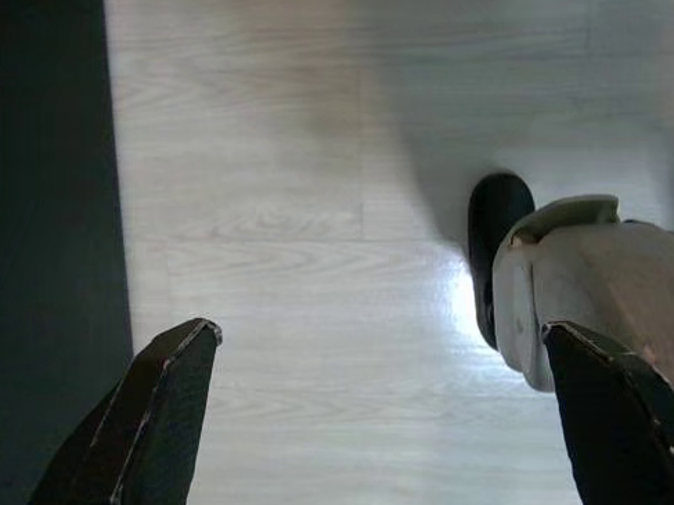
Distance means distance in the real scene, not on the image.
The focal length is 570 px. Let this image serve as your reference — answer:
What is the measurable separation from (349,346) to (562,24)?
379mm

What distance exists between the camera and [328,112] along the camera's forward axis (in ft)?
1.838

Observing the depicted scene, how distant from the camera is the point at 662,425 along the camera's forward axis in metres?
0.074

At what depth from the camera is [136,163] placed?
0.597 m

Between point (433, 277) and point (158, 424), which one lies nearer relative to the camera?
point (158, 424)

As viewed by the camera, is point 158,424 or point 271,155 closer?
point 158,424

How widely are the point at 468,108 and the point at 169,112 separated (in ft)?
0.983

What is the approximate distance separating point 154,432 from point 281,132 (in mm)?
517

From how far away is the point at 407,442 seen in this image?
628mm

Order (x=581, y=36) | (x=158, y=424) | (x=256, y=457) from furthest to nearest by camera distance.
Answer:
(x=256, y=457)
(x=581, y=36)
(x=158, y=424)

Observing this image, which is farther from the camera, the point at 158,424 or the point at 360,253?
the point at 360,253

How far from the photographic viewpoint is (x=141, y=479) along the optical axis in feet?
0.237

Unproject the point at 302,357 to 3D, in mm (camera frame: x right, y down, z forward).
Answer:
(-38, 117, 624)

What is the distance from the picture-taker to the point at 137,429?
7.4cm

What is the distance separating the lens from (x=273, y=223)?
59.4 centimetres

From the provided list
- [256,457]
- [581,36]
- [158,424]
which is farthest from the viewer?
[256,457]

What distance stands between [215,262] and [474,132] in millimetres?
300

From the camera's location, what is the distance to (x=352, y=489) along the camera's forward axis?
0.652m

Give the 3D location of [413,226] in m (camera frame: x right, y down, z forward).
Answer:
(0.077, -0.026, 0.573)

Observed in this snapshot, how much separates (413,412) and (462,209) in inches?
9.14

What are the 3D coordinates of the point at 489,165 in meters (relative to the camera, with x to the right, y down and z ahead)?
(0.148, -0.085, 0.548)

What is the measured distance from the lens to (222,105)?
57.4 cm

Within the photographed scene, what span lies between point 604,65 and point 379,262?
280mm
